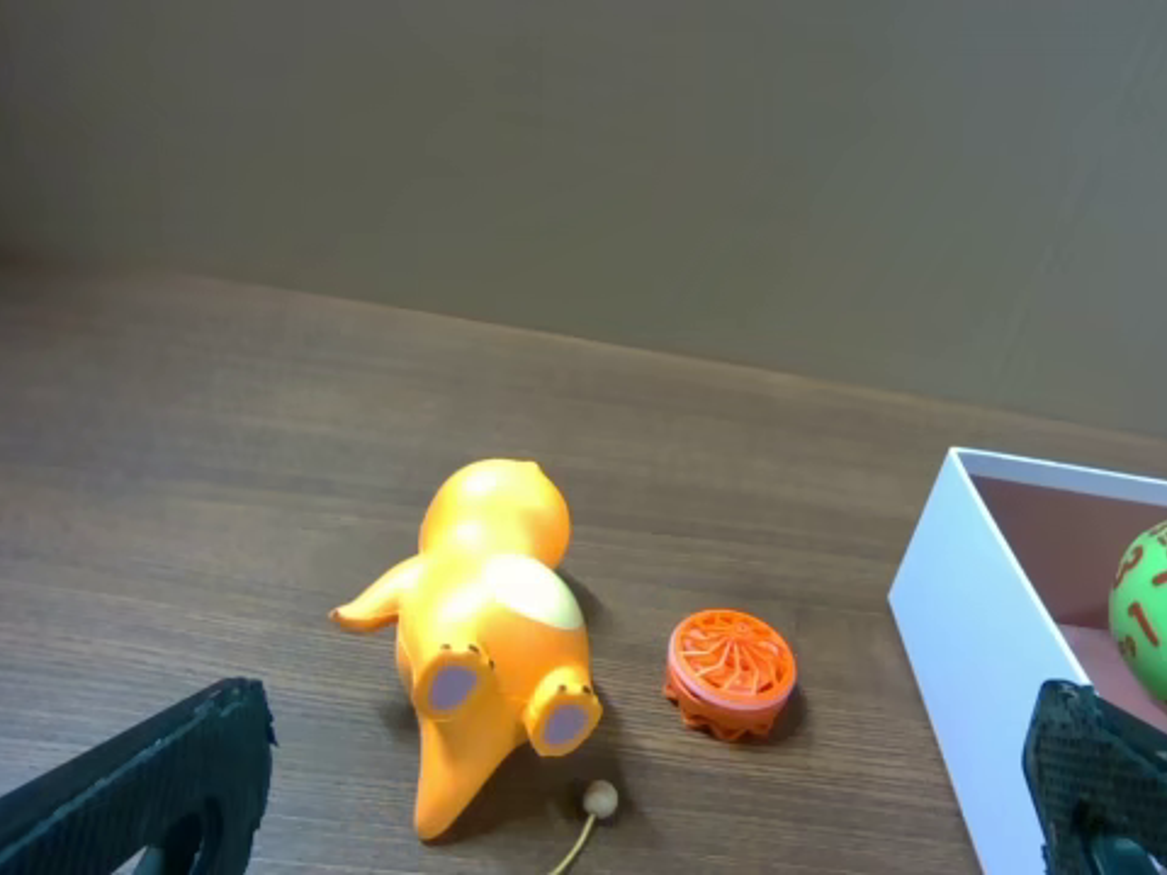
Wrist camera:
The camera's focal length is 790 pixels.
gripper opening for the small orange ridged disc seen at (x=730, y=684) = 50 mm.
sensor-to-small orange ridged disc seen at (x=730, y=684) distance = 305 mm.
